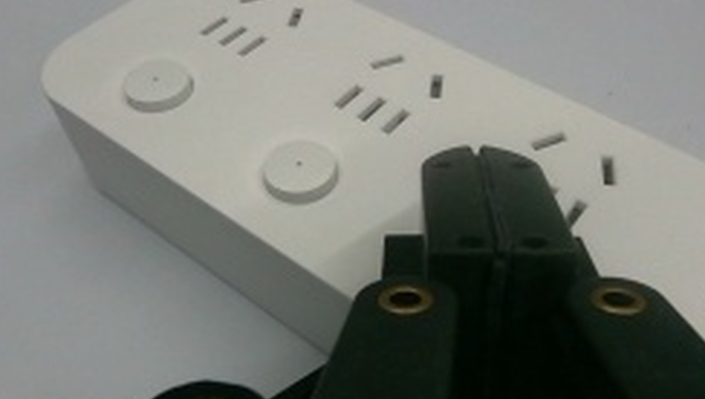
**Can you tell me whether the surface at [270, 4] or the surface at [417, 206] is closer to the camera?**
the surface at [417, 206]

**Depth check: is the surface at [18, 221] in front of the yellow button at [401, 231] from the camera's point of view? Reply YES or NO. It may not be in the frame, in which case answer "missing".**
missing

